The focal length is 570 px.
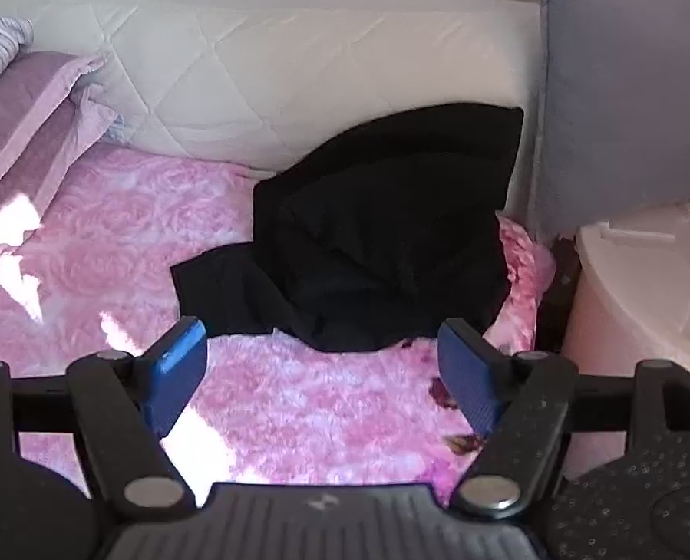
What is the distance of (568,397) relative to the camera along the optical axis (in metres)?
0.088

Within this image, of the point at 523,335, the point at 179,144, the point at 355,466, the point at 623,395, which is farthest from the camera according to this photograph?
the point at 179,144

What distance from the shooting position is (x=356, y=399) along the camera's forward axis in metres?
0.628

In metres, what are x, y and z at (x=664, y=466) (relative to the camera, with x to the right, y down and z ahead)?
(0.042, 0.026, 0.064)

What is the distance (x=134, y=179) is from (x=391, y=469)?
64.0cm

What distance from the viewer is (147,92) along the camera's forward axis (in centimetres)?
88.6

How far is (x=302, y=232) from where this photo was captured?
0.690 metres

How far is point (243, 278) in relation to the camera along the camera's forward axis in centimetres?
73.5

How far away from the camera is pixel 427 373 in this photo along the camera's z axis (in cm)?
64.0

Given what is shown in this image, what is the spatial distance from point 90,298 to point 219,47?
427mm

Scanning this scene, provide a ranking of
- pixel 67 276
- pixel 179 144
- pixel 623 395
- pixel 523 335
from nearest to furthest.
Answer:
pixel 623 395 < pixel 523 335 < pixel 67 276 < pixel 179 144

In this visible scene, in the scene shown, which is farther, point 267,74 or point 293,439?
point 267,74

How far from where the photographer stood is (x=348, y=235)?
0.657 metres

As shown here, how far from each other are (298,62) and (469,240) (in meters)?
0.365

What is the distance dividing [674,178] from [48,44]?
42.49 inches

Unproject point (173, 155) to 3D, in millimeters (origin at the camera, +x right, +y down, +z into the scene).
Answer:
(-297, -212, 949)

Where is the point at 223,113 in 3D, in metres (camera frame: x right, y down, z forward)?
(-0.191, -0.259, 0.859)

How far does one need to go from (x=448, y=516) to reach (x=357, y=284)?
604mm

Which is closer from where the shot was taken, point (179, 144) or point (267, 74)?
point (267, 74)

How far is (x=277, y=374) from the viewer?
0.659 metres

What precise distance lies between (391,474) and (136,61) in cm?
75.1

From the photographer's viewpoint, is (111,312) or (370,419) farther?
(111,312)

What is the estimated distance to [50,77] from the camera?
809 mm
